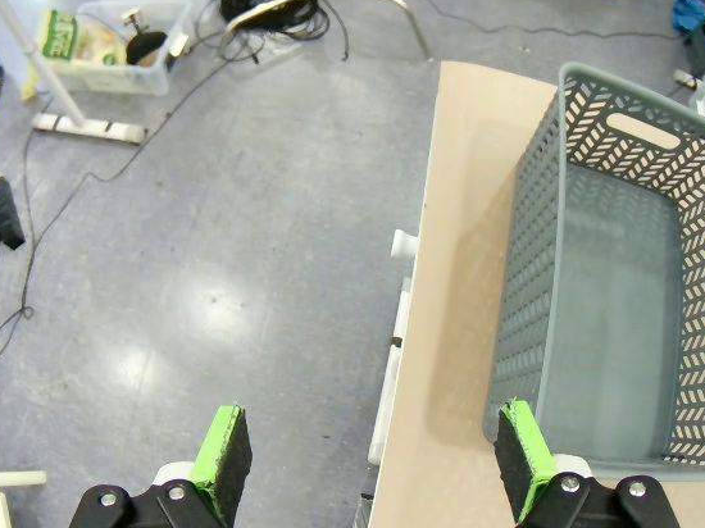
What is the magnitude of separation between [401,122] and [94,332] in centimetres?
113.4

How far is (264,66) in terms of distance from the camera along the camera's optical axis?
1498 mm

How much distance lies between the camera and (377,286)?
1.255 meters

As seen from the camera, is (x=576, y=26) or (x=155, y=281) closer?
(x=155, y=281)

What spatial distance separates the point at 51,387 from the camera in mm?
1115

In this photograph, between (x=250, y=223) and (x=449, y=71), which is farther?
(x=250, y=223)

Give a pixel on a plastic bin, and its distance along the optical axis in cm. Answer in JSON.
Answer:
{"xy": [112, 44], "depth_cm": 146.2}

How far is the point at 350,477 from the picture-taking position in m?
1.092

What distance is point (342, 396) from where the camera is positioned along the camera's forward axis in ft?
3.797

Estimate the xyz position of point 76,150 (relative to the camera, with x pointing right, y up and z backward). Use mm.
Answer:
(-949, 389, -1371)

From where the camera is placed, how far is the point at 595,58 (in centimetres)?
160.7

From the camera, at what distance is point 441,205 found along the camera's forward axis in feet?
1.363

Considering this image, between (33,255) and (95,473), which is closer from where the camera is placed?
(95,473)

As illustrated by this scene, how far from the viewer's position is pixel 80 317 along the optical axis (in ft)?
3.902

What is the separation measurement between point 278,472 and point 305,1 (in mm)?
1561

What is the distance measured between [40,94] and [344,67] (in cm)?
120.2

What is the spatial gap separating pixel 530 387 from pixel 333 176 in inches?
45.29

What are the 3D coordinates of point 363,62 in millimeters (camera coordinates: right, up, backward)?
(37, 702, -1516)
